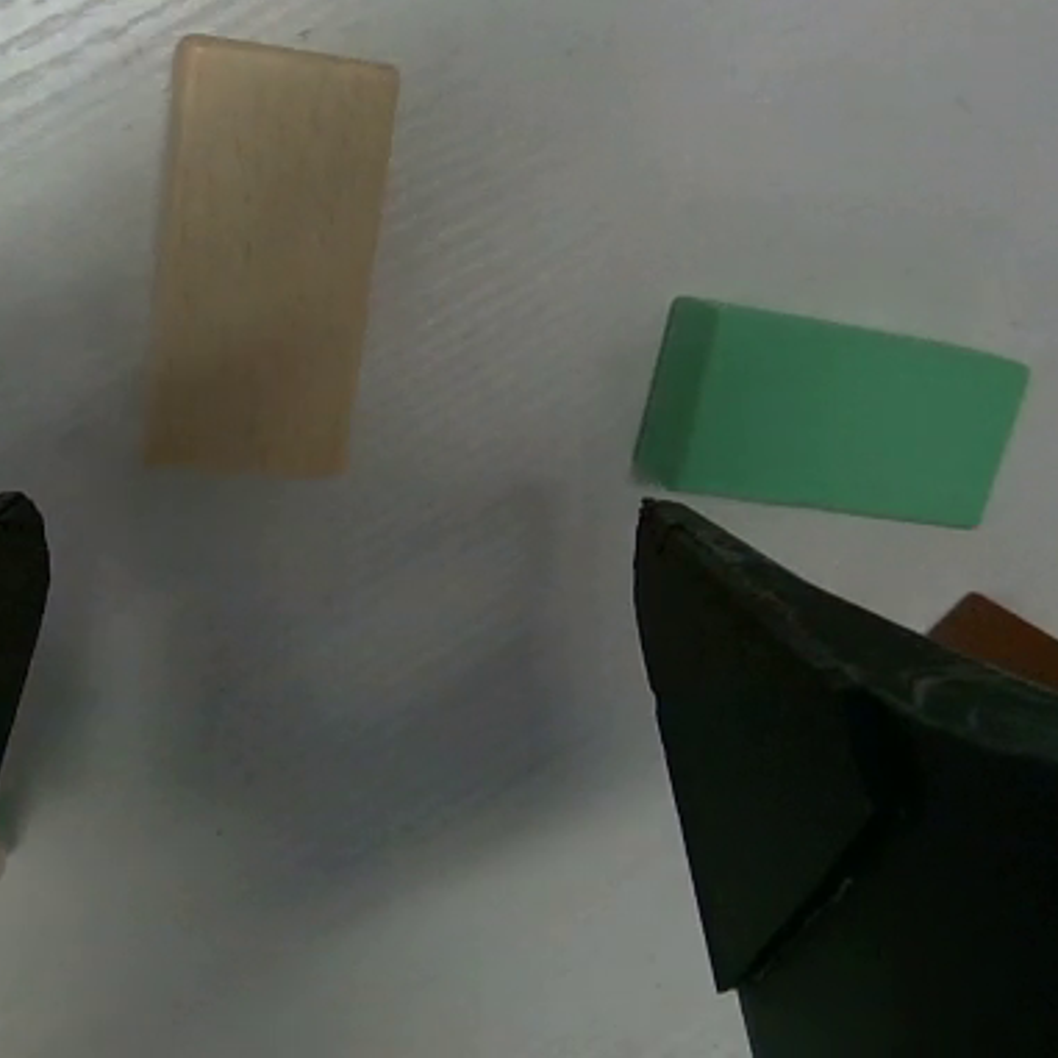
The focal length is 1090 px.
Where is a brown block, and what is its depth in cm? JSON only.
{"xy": [279, 148], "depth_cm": 14.4}
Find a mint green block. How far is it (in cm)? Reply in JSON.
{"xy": [773, 406], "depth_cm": 16.9}
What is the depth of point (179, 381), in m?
0.15
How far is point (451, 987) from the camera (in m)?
0.20
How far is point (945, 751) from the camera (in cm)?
6.8
